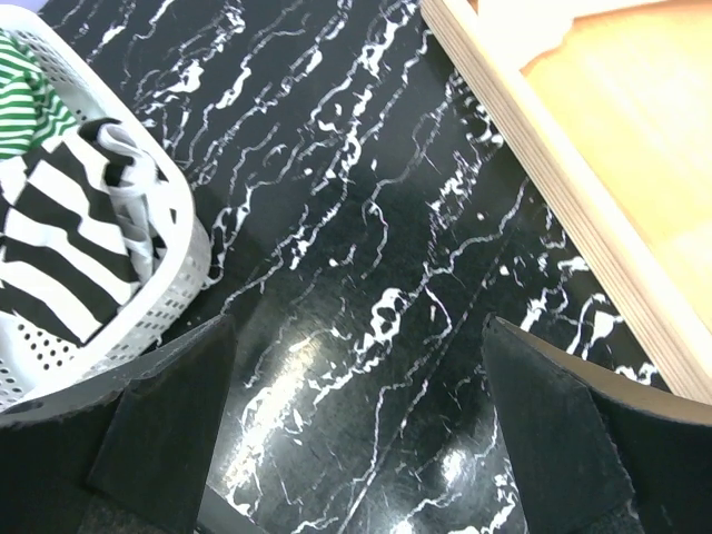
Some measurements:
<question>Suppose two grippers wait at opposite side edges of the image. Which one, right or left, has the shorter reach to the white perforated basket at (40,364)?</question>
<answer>left</answer>
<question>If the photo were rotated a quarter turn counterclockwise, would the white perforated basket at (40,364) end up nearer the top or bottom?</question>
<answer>bottom</answer>
